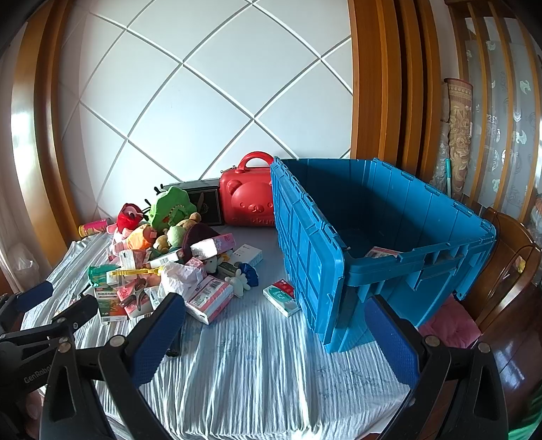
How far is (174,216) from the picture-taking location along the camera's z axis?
0.734 m

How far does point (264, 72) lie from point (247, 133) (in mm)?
287

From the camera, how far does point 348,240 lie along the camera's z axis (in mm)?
796

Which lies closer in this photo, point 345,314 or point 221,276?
point 345,314

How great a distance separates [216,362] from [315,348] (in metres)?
0.223

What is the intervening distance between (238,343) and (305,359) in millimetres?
157

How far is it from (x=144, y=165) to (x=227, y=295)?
2.473 feet

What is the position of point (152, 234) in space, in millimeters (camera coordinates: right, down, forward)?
(-417, 46, 685)

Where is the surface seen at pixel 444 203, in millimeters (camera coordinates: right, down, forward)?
(438, -50, 419)

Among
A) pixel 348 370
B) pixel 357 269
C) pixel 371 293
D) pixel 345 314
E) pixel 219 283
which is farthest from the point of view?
pixel 219 283

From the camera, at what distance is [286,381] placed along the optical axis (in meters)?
0.349

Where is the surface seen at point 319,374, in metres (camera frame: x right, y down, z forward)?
(0.101, 0.319, 0.358)

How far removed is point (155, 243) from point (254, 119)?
0.635 meters

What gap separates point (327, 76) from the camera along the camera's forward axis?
796 mm

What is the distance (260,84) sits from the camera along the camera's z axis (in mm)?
794

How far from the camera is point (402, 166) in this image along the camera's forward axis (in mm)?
886

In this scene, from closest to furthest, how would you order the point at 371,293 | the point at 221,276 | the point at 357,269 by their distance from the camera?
the point at 357,269 → the point at 371,293 → the point at 221,276

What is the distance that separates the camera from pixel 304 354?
1.335ft

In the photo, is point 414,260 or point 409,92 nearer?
point 414,260

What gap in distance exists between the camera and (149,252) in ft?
2.105

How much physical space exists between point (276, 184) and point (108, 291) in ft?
2.024

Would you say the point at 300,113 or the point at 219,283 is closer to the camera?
the point at 219,283

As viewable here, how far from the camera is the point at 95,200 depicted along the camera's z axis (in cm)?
90.1
